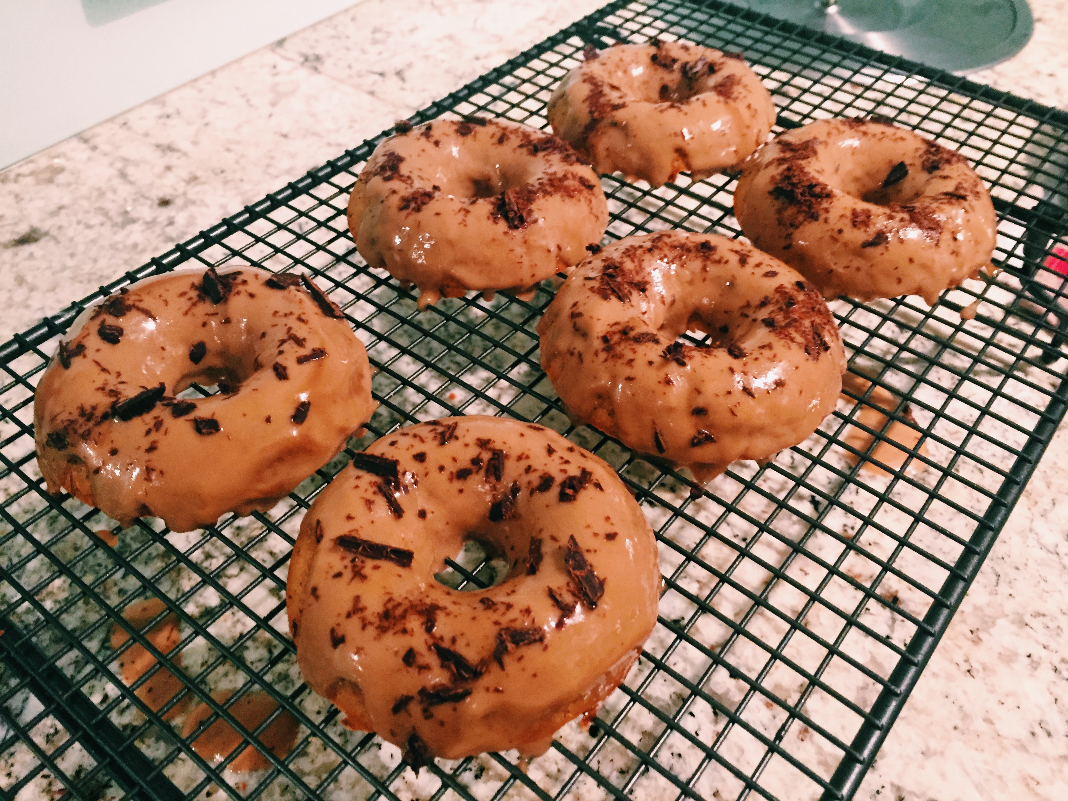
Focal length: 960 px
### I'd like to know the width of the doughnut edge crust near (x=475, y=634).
8.4 cm

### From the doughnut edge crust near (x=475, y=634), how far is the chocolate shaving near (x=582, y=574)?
2.7 cm

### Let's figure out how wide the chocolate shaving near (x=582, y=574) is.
0.5 cm

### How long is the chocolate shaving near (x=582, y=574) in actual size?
1.7 cm

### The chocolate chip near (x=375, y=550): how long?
1.8 cm

